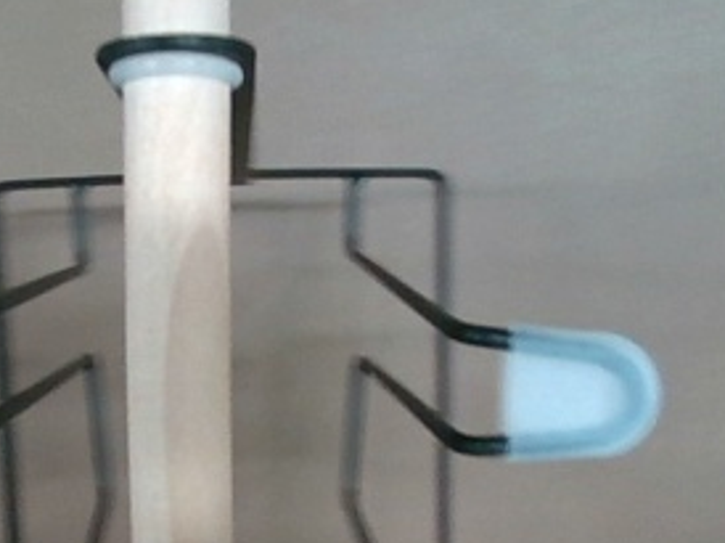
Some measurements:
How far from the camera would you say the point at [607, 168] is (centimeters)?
Around 39.0cm.

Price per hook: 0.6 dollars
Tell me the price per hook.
0.6 dollars

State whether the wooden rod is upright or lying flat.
The wooden rod is upright.

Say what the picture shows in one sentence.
The picture shows a pale wooden rod held by a dark wire frame with a light blue tip on one of its arms, against a plain greyish-brown surface.

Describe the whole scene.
A pale wooden rod passes through a loop at the top of a dark wire frame. A bent wire arm with a light blue, rounded tip sticks out to the right. The background is a plain, blurry greyish-brown surface.

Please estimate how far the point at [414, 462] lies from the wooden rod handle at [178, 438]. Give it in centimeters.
Around 27.1cm.

